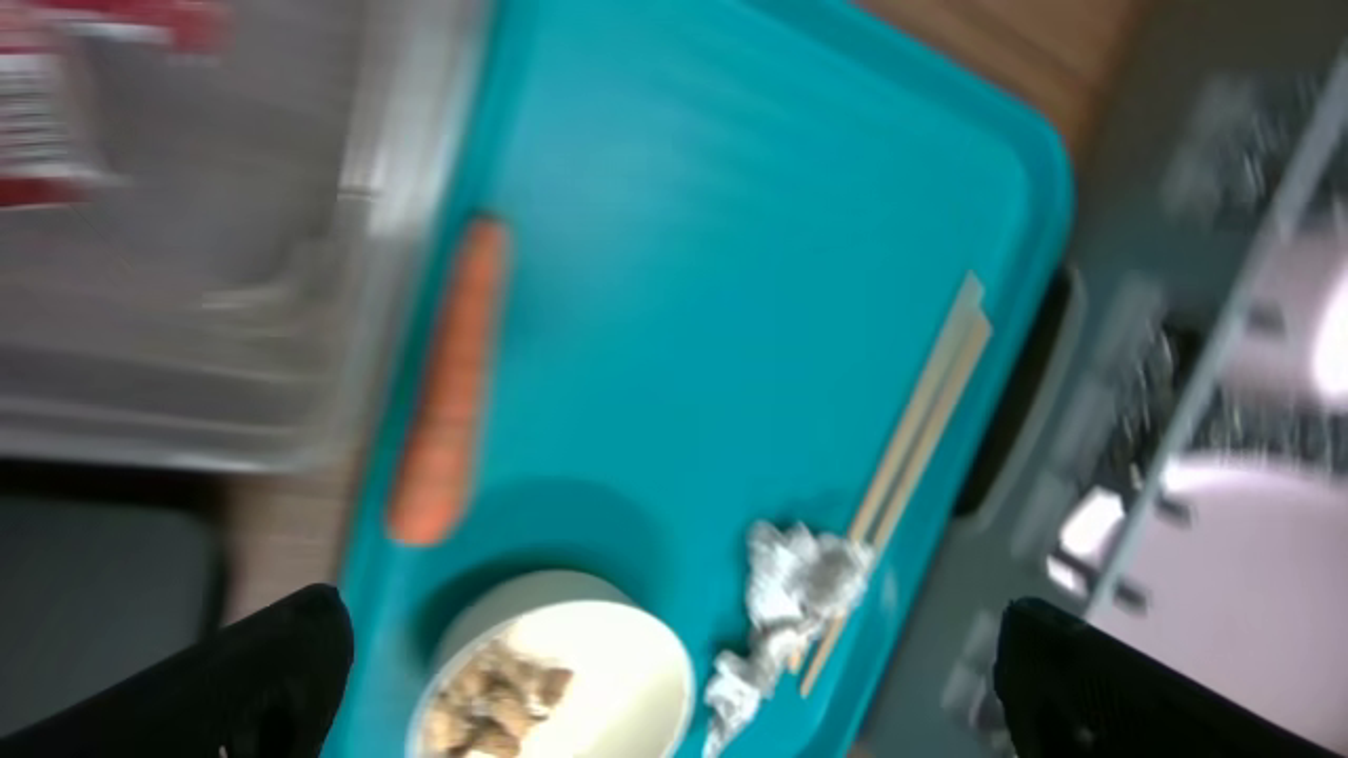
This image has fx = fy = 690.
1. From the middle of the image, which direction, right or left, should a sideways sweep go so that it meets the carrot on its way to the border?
left
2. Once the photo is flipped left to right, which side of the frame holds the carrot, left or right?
right
